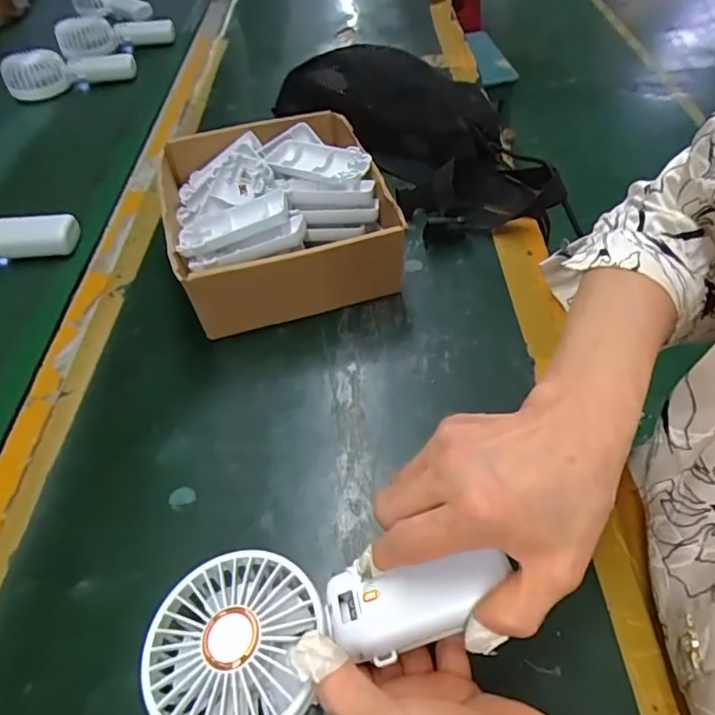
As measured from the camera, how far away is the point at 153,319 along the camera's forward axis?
456 millimetres

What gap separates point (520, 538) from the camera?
216 millimetres

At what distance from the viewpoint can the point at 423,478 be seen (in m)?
0.238

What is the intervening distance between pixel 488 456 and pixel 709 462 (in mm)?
97

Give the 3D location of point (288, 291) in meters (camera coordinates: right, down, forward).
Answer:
(-0.054, -0.052, 0.408)

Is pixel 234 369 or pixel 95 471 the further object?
pixel 234 369

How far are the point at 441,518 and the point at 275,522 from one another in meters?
0.141

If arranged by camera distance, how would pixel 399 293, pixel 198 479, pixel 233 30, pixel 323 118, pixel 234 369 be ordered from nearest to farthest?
pixel 198 479, pixel 234 369, pixel 399 293, pixel 323 118, pixel 233 30

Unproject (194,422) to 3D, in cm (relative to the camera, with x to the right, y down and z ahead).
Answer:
(-12.0, 4.8, 38.0)

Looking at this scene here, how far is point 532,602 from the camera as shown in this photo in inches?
8.62

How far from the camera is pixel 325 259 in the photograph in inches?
15.60

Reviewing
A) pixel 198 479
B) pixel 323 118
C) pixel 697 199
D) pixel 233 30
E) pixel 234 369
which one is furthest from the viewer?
pixel 233 30

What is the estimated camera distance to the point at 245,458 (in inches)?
14.15

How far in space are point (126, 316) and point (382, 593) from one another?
1.081 feet

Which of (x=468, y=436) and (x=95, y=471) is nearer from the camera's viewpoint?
(x=468, y=436)

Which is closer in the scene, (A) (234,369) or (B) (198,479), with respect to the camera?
(B) (198,479)

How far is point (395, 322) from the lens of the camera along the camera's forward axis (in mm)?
435

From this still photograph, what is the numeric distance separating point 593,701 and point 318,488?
0.187 m

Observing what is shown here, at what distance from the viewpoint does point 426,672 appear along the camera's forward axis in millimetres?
253

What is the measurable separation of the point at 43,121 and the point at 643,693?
3.324 feet

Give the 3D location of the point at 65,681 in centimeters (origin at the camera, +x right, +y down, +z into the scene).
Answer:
(-15.6, 17.2, 27.6)

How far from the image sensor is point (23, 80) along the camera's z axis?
0.816m

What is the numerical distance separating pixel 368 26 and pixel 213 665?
39.92 inches
